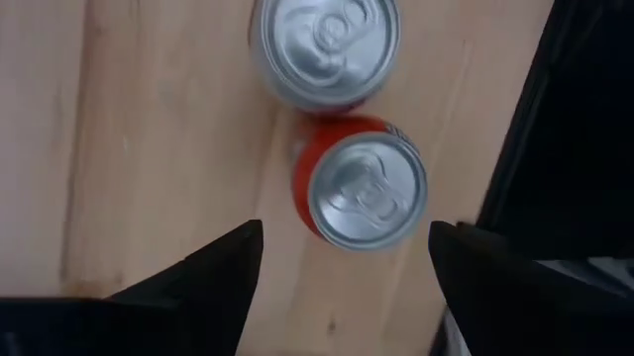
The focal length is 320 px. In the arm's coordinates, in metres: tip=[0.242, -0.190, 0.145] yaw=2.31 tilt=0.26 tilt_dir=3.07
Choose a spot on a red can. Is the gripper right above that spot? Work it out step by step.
Red can: at (367, 193)
Spot straight below the gripper: (329, 213)
Gap right in the image ≈ 0.017 m
Gap up in the image ≈ 0.008 m
Image right, in the arm's axes = (cos(yaw), sin(yaw)) = (cos(2.31), sin(2.31)) = (-0.674, 0.739)
Image up, in the arm's axes = (-sin(yaw), cos(yaw)) = (-0.739, -0.674)
Move = gap right × image right + gap up × image up = 0.017 × (-0.674, 0.739) + 0.008 × (-0.739, -0.674) = (-0.017, 0.007) m
New position = tip + move = (0.242, -0.190) + (-0.017, 0.007) = (0.225, -0.183) m
Length of the move = √((-0.017)² + 0.007²) = 0.018 m
Lined up (within 0.02 m)? 0.018 < 0.02, so yes
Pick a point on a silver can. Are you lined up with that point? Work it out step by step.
Silver can: at (327, 44)
Spot straight below the gripper: (329, 213)
Gap right in the image ≈ -0.002 m
Gap up in the image ≈ 0.067 m
Image right, in the arm's axes = (cos(yaw), sin(yaw)) = (cos(2.31), sin(2.31)) = (-0.674, 0.739)
Image up, in the arm's axes = (-sin(yaw), cos(yaw)) = (-0.739, -0.674)
Move = gap right × image right + gap up × image up = -0.002 × (-0.674, 0.739) + 0.067 × (-0.739, -0.674) = (-0.048, -0.047) m
New position = tip + move = (0.242, -0.190) + (-0.048, -0.047) = (0.194, -0.237) m
Length of the move = √((-0.048)² + (-0.047)²) = 0.067 m
Lined up (within 0.02 m)? 0.067 ≥ 0.02, so no
